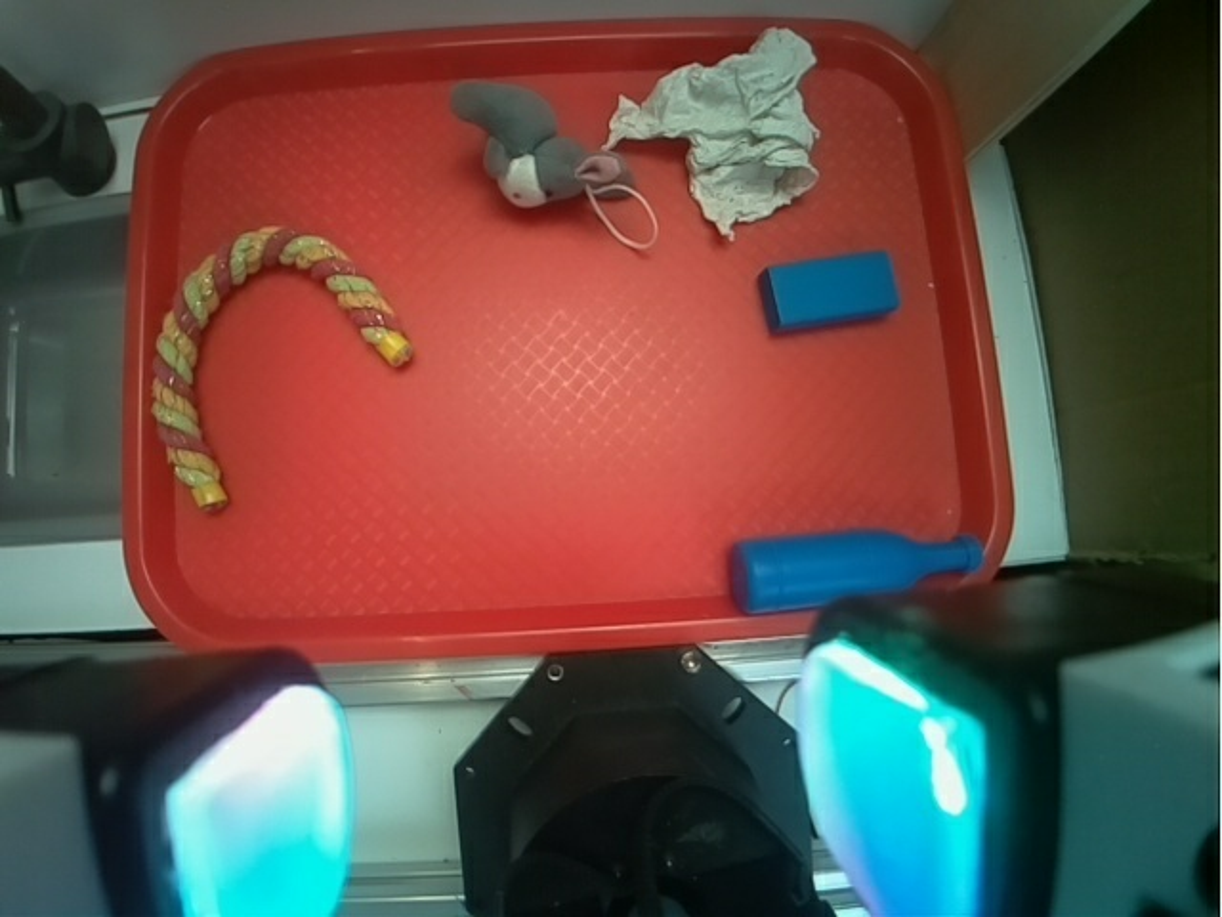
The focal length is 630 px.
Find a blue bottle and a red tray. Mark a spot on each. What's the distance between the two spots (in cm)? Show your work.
Blue bottle: pixel (850, 566), depth ≈ 26.5 cm
Red tray: pixel (556, 537), depth ≈ 29.5 cm
Gap in the image plane ≈ 12.6 cm
Depth gap = 29.5 - 26.5 = 3.0 cm
Total distance = √(gap in the image plane² + depth gap²) = √(12.6² + 3.0²) = 13.0 cm
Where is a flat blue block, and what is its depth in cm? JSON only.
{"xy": [831, 291], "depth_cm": 29.5}
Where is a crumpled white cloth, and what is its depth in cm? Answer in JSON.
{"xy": [743, 134], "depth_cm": 29.1}
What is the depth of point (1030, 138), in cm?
30.2
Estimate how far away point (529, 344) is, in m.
0.302
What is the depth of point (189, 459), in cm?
28.4
